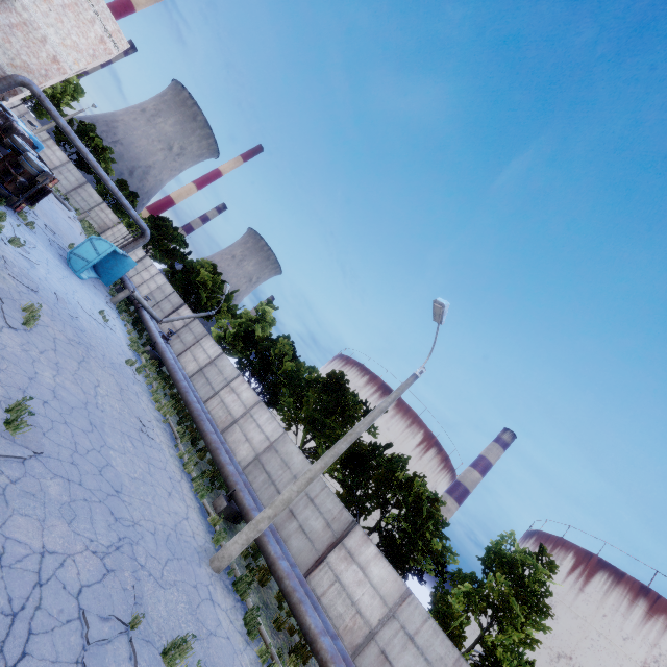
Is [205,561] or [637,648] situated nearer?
[205,561]

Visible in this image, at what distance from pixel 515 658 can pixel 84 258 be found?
1115 inches

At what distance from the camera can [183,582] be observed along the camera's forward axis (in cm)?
792

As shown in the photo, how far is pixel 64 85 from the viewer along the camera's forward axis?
41.9 metres

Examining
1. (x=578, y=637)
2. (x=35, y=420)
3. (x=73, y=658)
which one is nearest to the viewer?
(x=73, y=658)

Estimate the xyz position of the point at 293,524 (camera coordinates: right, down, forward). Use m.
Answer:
(-1.73, 8.23, 14.36)

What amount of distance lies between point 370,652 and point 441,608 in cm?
287

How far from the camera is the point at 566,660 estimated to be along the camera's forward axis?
51.8 metres

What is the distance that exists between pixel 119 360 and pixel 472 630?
83802 mm

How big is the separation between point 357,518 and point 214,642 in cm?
1130

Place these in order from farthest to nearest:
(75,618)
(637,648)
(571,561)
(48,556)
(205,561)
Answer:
1. (571,561)
2. (637,648)
3. (205,561)
4. (48,556)
5. (75,618)

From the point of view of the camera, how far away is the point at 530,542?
7256cm

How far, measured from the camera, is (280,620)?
10.3 metres

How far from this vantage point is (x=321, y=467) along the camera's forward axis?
34.7 feet

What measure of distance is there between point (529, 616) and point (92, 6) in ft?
138

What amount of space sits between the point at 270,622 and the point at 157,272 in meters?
33.6

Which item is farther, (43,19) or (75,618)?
(43,19)

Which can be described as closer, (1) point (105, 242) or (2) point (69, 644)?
(2) point (69, 644)

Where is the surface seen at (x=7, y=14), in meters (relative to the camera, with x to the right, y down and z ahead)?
(-20.48, -20.08, 20.97)

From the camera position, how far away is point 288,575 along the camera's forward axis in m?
10.6

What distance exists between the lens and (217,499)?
1294 cm

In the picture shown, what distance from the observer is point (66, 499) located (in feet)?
21.5

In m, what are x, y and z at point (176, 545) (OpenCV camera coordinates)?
(-4.12, 5.57, 8.76)
